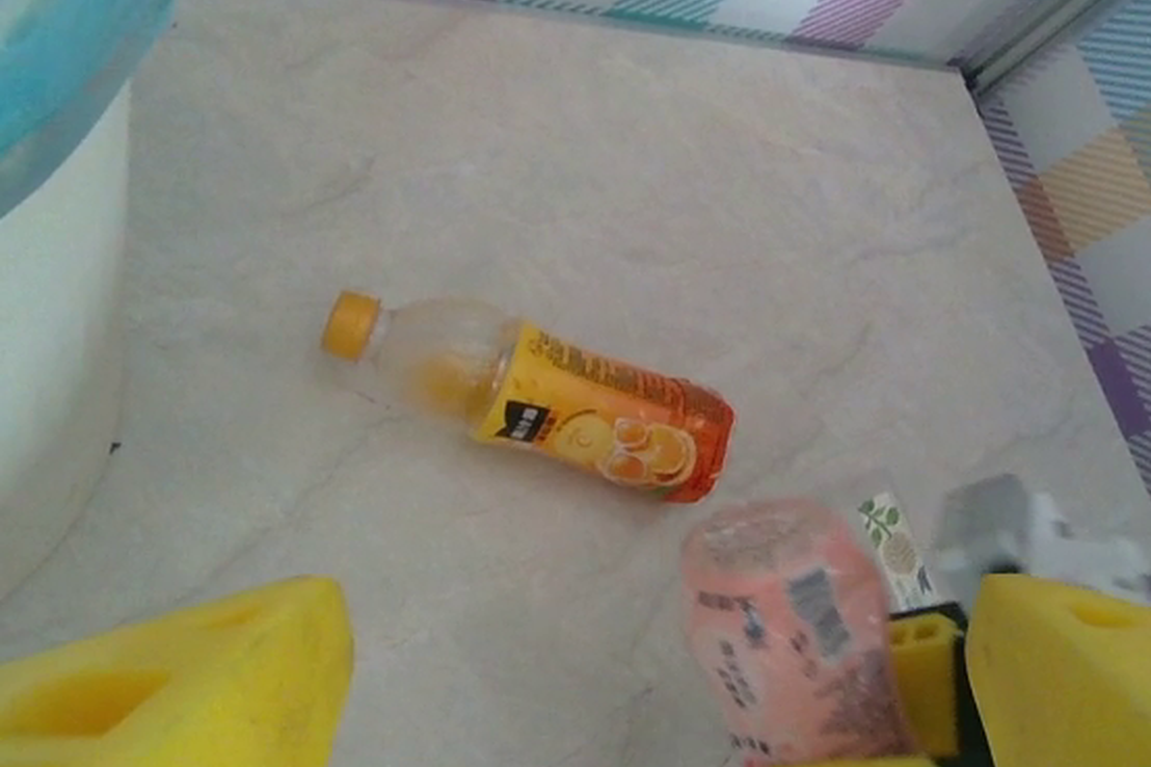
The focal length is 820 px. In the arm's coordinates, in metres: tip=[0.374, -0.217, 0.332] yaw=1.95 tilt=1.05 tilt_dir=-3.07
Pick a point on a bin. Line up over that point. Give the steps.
Bin: pixel (63, 121)
Where the gripper would land: (297, 733)
Offset right in the image ≈ -0.078 m
Offset up in the image ≈ 0.060 m
Image right, in the arm's axes = (cos(yaw), sin(yaw)) = (cos(1.95), sin(1.95)) = (-0.370, 0.929)
Image up, in the arm's axes = (-sin(yaw), cos(yaw)) = (-0.929, -0.370)
Move = offset right × image right + offset up × image up = -0.078 × (-0.370, 0.929) + 0.060 × (-0.929, -0.370) = (-0.027, -0.095) m
Target = tip + move = (0.374, -0.217) + (-0.027, -0.095) = (0.347, -0.312) m
Length of the move = √((-0.027)² + (-0.095)²) = 0.099 m
Already lined up (within 0.02 m)? 0.099 ≥ 0.02, so no
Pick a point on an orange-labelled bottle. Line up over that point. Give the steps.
Orange-labelled bottle: pixel (561, 404)
Where the gripper would land: (297, 733)
Offset right in the image ≈ 0.082 m
Offset up in the image ≈ 0.138 m
Image right, in the arm's axes = (cos(yaw), sin(yaw)) = (cos(1.95), sin(1.95)) = (-0.370, 0.929)
Image up, in the arm's axes = (-sin(yaw), cos(yaw)) = (-0.929, -0.370)
Move = offset right × image right + offset up × image up = 0.082 × (-0.370, 0.929) + 0.138 × (-0.929, -0.370) = (-0.159, 0.025) m
Target = tip + move = (0.374, -0.217) + (-0.159, 0.025) = (0.215, -0.192) m
Length of the move = √((-0.159)² + 0.025²) = 0.161 m
Already lined up (within 0.02 m)? 0.161 ≥ 0.02, so no
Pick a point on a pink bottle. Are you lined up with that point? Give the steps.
Pink bottle: pixel (800, 643)
Where the gripper would land: (297, 733)
Offset right in the image ≈ 0.125 m
Offset up in the image ≈ 0.022 m
Image right, in the arm's axes = (cos(yaw), sin(yaw)) = (cos(1.95), sin(1.95)) = (-0.370, 0.929)
Image up, in the arm's axes = (-sin(yaw), cos(yaw)) = (-0.929, -0.370)
Move = offset right × image right + offset up × image up = 0.125 × (-0.370, 0.929) + 0.022 × (-0.929, -0.370) = (-0.067, 0.108) m
Target = tip + move = (0.374, -0.217) + (-0.067, 0.108) = (0.307, -0.109) m
Length of the move = √((-0.067)² + 0.108²) = 0.127 m
Lined up (within 0.02 m)? 0.127 ≥ 0.02, so no
